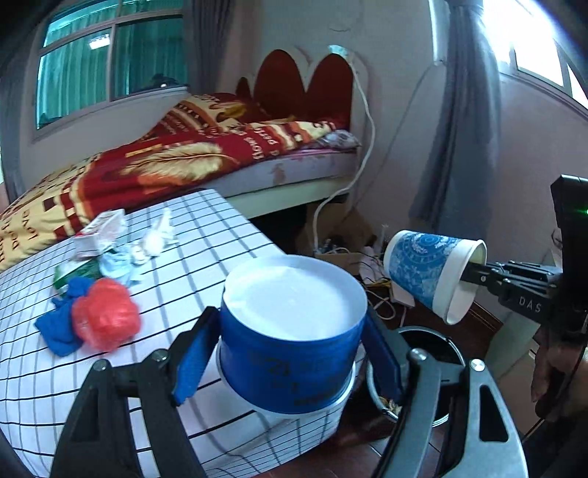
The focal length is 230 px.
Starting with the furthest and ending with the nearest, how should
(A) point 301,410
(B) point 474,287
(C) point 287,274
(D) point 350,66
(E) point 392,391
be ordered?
(D) point 350,66
(B) point 474,287
(C) point 287,274
(A) point 301,410
(E) point 392,391

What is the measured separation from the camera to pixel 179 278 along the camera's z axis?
0.270 metres

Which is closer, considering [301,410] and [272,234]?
[301,410]

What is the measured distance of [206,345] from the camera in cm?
9.2

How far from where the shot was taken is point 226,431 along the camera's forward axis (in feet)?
0.431

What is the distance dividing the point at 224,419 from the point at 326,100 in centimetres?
121.8

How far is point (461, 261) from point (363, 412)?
54.8 cm

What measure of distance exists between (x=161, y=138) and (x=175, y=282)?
3.005 ft

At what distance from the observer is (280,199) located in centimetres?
82.9

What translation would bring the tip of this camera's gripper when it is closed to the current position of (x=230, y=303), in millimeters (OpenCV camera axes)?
(-24, -12, -38)

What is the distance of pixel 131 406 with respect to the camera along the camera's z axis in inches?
4.99

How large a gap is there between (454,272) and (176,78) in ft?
8.143

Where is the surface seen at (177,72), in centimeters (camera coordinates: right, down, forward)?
(-106.4, -172.8, 147.5)

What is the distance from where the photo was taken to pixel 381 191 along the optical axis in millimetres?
956

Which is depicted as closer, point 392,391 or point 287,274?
point 392,391

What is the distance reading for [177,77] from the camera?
4.915 feet

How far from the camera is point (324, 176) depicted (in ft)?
2.928

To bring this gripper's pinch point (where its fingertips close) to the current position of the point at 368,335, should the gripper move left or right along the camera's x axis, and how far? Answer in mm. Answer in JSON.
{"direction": "right", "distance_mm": 38}

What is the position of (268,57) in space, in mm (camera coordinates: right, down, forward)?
(-131, -1362, 1146)

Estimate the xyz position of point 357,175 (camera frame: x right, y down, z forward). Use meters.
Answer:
(0.328, -0.348, 0.973)

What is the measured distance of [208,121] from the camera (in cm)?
117.6

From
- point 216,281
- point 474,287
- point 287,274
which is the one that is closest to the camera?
point 287,274

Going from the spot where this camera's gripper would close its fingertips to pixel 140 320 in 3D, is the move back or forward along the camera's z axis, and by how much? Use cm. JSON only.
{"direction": "forward", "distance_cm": 5.1}

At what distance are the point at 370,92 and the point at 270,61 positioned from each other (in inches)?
33.59

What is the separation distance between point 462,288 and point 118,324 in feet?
1.088

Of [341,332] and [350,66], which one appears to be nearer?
[341,332]

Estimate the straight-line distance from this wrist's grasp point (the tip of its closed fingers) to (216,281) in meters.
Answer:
0.163
